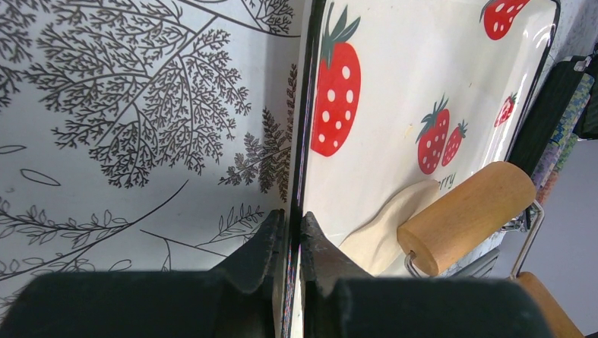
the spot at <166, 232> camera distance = 115 millimeters
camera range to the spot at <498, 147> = 383 millimeters
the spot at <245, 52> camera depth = 113 millimeters
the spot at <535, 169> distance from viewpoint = 440 millimeters
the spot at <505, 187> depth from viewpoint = 245 millimeters
